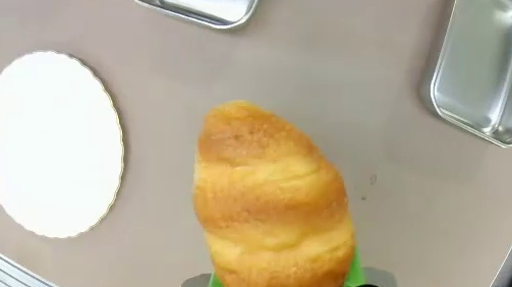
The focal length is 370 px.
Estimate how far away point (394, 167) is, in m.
0.380
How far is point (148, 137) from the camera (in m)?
0.376
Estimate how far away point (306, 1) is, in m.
0.345
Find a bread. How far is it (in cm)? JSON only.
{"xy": [274, 226], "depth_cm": 9.7}
